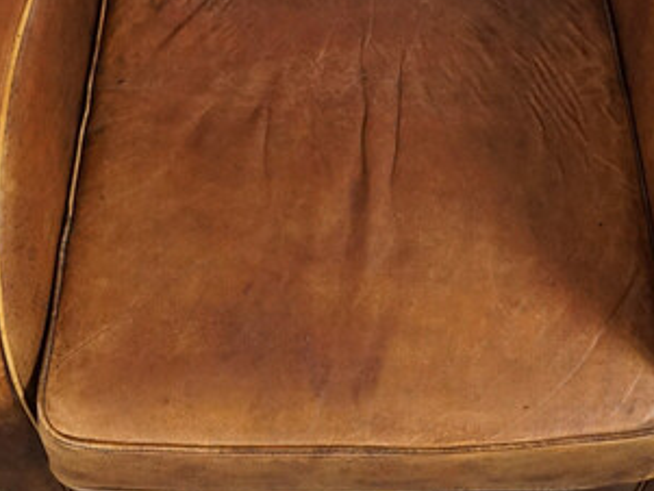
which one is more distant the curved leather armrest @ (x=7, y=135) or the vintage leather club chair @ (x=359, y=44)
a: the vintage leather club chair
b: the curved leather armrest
a
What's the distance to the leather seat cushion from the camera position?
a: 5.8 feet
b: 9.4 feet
a
